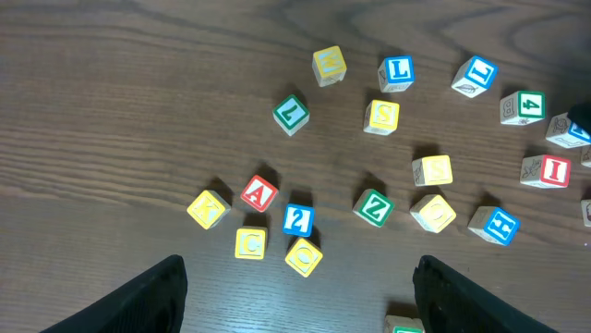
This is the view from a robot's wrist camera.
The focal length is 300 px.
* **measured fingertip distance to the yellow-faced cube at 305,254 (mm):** 221
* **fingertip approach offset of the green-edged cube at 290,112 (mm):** 246
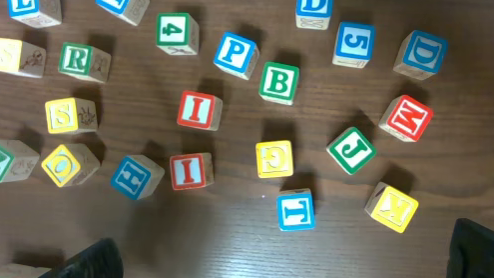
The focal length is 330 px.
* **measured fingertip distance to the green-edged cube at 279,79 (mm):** 203
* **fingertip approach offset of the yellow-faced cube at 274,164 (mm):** 172
